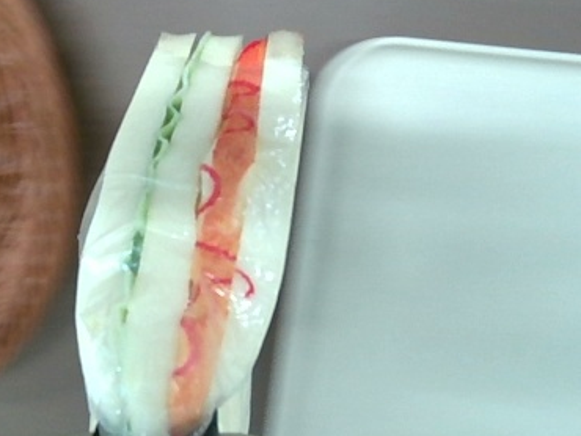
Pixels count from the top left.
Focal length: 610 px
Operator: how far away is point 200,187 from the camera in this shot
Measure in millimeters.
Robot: About 144 mm
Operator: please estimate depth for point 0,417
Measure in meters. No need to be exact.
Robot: About 0.35 m
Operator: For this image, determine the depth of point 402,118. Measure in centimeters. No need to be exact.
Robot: About 30 cm
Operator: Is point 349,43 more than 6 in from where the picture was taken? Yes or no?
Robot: Yes
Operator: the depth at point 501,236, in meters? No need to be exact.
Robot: About 0.32 m
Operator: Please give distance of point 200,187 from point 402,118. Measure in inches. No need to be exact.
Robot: About 7 in
